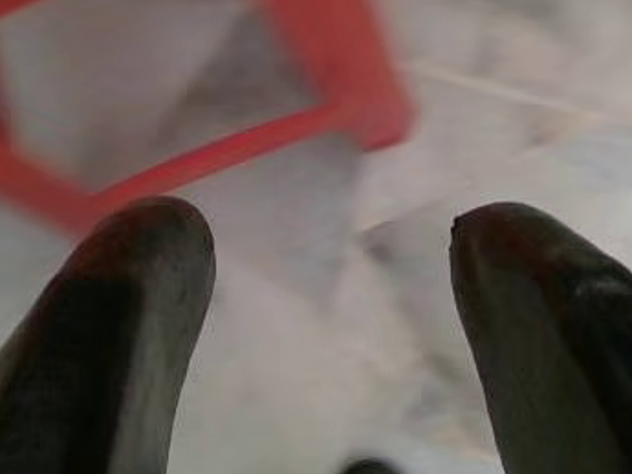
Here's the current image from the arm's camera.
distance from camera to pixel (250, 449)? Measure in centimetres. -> About 67.8 cm
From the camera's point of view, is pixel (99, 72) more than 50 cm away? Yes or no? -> Yes
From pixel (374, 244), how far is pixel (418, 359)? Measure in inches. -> About 4.2 in
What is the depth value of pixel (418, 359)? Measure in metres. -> About 0.660 m
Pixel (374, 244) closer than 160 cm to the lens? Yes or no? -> Yes
